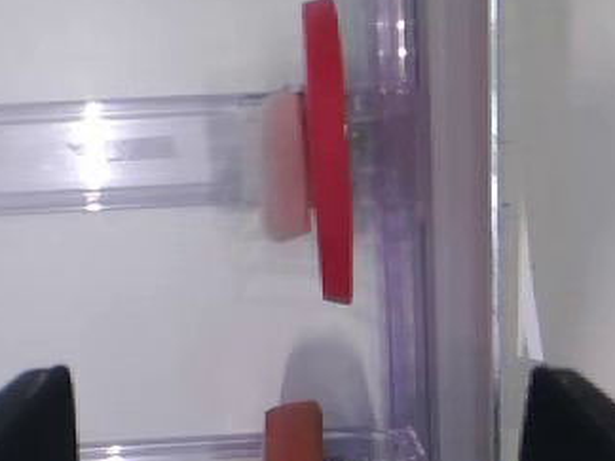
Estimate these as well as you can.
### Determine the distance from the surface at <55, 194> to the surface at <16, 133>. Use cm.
roughly 2cm

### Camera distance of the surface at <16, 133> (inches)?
Around 11in.

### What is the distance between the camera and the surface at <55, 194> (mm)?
The surface at <55, 194> sits about 292mm away.

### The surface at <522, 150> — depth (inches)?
Close to 12in.

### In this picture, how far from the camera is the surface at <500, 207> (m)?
Roughly 0.30m from the viewpoint.

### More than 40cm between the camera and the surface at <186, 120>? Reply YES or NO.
NO

